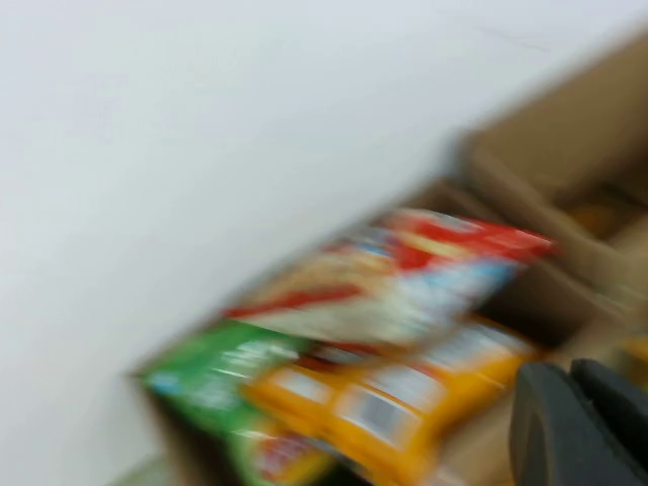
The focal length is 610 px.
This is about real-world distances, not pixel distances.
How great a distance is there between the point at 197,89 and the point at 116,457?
0.381m

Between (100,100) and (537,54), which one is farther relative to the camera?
(537,54)

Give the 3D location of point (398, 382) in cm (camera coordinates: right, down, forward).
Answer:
(4.9, 8.3, 39.1)

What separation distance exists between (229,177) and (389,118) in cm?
12.1

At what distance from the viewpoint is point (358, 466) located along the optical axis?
395 mm

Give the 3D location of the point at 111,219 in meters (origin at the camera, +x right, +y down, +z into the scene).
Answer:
(-0.125, -0.020, 0.366)

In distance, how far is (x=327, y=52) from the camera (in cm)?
36.3

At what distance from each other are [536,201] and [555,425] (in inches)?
14.72

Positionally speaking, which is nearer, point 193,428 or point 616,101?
point 193,428

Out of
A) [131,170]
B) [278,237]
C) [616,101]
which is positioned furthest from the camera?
[616,101]

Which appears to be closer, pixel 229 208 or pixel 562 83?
pixel 229 208

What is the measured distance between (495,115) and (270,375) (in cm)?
26.6

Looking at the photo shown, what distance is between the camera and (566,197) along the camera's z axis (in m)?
0.605

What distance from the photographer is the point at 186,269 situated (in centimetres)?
43.1

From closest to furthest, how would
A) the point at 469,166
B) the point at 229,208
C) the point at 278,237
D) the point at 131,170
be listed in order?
1. the point at 131,170
2. the point at 229,208
3. the point at 278,237
4. the point at 469,166

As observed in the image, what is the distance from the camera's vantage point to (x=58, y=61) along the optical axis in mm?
284

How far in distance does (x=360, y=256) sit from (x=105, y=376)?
0.705 feet

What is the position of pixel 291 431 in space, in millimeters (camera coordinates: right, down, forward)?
(-22, 133, 452)

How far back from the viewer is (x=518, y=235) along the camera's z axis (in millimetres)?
424

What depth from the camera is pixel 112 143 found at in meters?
0.330

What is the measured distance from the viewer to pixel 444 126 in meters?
0.467

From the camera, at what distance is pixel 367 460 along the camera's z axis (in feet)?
1.212

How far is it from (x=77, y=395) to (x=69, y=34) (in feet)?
0.958
